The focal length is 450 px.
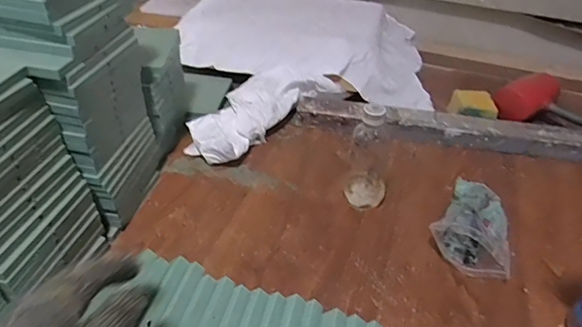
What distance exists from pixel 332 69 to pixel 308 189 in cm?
27.6

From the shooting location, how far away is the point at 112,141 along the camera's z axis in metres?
0.542

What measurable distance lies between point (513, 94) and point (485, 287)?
43.6 cm

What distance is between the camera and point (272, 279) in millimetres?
571

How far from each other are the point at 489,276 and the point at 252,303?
0.351m

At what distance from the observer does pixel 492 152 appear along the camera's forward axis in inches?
30.80

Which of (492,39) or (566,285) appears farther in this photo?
(492,39)

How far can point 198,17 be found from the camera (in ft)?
3.216

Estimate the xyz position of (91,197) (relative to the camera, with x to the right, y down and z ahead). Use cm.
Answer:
(-24.7, 4.2, 55.2)

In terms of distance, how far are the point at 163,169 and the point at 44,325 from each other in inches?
18.78

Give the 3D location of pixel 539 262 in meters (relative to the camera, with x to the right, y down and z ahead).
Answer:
(0.338, 0.134, 0.608)

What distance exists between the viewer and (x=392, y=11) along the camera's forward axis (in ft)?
3.818

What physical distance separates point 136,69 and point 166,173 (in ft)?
0.582

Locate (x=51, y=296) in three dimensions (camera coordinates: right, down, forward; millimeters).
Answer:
(-144, 80, 269)

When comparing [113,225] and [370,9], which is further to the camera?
[370,9]

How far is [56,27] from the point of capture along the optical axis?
0.447 meters

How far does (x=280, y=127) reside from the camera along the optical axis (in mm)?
829

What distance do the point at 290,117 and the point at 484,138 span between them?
34.9 centimetres

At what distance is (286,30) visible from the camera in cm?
94.5

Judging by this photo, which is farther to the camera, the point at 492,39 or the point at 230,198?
the point at 492,39

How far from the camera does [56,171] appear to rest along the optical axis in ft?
1.641

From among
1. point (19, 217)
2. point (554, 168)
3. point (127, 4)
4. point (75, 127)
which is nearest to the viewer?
point (19, 217)

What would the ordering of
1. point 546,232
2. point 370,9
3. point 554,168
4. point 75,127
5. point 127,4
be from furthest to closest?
1. point 370,9
2. point 554,168
3. point 546,232
4. point 127,4
5. point 75,127
